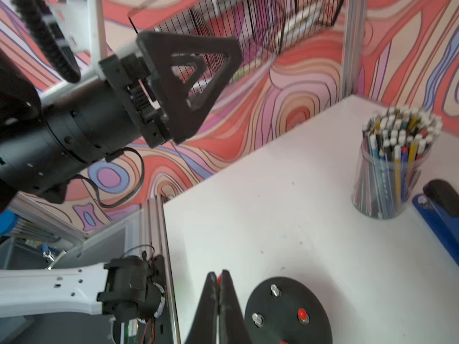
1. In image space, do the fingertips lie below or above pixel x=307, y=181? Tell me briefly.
In the picture, the fingertips are below pixel x=307, y=181.
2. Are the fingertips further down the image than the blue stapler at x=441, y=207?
Yes.
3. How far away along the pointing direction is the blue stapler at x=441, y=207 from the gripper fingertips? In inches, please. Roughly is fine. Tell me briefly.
Approx. 8 inches.
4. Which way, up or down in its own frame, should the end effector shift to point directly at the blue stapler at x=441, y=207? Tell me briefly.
It's down in the gripper's frame.
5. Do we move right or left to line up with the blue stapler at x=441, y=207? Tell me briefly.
Pretty sure it's right.
